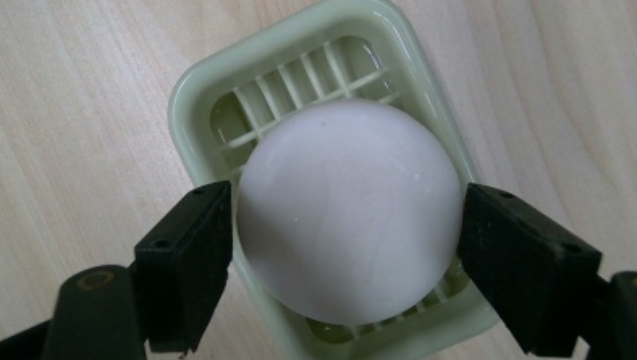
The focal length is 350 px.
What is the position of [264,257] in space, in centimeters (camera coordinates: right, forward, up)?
(-1.3, 8.2, -1.8)

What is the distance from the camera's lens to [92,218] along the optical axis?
0.495 feet

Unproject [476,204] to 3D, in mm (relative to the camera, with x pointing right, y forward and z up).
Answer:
(38, 86, -6)

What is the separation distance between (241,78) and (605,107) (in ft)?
0.47

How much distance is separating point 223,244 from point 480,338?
12.9 cm

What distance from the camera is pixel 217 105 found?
0.13m

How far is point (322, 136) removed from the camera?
7.7 cm

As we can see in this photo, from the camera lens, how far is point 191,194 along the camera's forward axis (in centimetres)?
8.7

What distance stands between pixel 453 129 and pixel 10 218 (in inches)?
7.31

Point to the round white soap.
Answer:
(350, 205)

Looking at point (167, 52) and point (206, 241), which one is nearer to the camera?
point (206, 241)

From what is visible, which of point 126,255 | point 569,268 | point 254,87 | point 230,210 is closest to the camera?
point 569,268

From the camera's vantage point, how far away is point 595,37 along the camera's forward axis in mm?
139

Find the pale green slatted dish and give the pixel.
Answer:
[204,87]

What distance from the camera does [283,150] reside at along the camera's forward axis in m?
0.08

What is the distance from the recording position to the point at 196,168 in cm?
11.4

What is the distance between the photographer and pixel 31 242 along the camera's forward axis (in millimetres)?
152

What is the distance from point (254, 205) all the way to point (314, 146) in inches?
0.77

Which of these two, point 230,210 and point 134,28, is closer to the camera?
point 230,210
